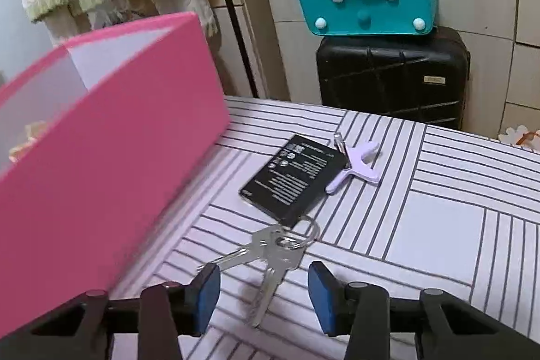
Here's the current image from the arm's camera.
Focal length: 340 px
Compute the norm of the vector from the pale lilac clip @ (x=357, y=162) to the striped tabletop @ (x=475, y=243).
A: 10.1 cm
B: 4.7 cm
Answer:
A
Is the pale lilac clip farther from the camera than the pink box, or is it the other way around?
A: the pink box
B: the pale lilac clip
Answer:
B
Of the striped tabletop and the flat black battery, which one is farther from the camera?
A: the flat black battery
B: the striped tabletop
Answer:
A
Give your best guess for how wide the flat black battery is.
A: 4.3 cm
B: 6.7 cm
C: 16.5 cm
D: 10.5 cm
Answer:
B
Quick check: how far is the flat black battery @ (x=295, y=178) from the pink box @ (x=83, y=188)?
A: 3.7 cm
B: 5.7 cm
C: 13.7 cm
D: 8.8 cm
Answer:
C
